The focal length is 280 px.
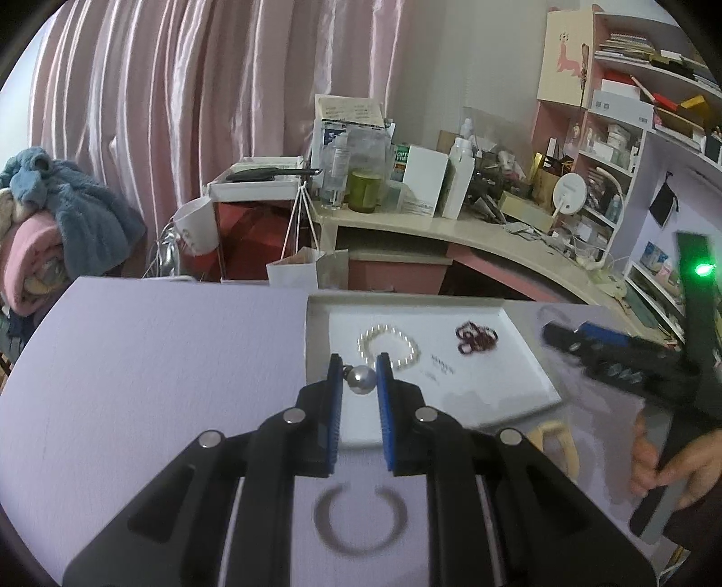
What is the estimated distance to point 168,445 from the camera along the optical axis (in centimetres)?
17.8

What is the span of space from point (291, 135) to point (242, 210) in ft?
1.13

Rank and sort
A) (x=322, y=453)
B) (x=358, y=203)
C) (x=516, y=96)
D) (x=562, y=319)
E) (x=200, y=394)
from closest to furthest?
1. (x=322, y=453)
2. (x=200, y=394)
3. (x=562, y=319)
4. (x=358, y=203)
5. (x=516, y=96)

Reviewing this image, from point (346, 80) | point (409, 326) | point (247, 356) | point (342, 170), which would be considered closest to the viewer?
point (247, 356)

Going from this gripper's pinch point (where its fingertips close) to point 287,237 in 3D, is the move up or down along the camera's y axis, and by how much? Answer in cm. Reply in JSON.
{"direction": "up", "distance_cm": 16.7}

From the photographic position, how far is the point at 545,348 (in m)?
0.35

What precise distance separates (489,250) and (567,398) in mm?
487

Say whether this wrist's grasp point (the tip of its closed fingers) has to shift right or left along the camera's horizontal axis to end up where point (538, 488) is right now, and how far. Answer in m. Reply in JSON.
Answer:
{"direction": "right", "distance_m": 0.043}

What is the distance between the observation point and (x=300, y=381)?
26.8 centimetres

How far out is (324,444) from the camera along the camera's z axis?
0.212 feet

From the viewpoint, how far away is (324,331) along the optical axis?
1.068ft

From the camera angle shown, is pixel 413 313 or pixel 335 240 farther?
pixel 335 240

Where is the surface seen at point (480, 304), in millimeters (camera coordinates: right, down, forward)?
(181, 14, 391)

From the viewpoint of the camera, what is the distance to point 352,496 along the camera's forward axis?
0.18 meters

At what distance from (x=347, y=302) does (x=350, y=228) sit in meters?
0.43

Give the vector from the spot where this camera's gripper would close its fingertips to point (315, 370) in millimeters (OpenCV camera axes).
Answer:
(-45, 42, 144)

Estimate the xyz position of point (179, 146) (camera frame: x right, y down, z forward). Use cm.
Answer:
(-59.5, -48.8, 67.4)

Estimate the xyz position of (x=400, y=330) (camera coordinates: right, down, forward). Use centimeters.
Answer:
(5.0, 4.4, 34.8)

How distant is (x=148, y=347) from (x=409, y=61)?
3.607ft

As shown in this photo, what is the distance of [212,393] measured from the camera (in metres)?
0.23

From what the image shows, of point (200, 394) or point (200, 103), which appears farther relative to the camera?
point (200, 103)

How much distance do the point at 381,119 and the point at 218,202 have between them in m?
0.52

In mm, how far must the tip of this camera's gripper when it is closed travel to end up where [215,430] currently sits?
175

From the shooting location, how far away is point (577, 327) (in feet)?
1.35

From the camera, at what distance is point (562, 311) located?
44.7 centimetres

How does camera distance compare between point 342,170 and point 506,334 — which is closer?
point 506,334

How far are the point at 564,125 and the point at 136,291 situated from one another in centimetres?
164.6
